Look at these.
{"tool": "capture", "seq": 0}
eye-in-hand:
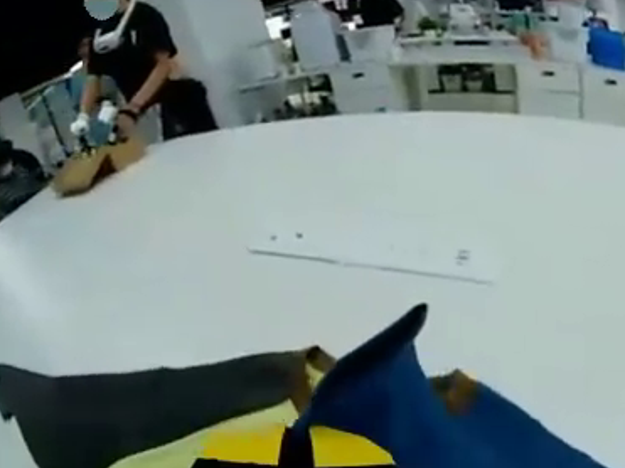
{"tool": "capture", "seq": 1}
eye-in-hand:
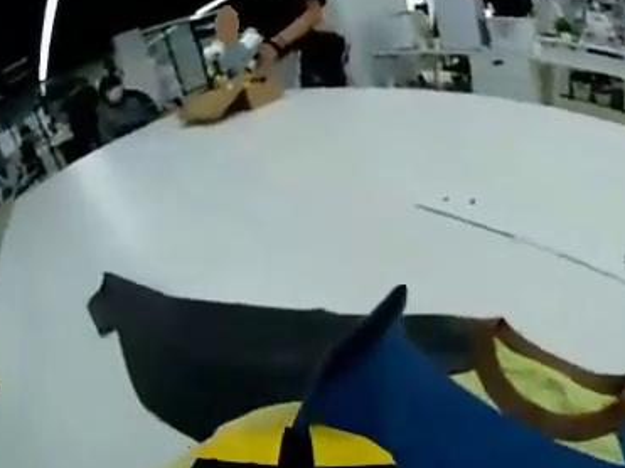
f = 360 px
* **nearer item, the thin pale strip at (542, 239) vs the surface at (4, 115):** The thin pale strip at (542, 239).
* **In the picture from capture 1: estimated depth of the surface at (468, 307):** 10 inches.
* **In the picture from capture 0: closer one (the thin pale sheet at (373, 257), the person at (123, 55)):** The thin pale sheet.
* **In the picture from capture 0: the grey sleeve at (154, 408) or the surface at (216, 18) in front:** The grey sleeve at (154, 408).
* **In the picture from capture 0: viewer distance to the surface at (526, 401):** 8 inches.
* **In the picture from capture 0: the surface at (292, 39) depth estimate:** 87 inches.
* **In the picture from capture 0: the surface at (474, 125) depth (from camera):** 26 inches.
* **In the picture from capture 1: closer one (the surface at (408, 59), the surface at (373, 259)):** The surface at (373, 259).
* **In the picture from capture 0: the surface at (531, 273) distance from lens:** 12 inches.
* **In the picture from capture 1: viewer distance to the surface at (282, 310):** 12 inches.
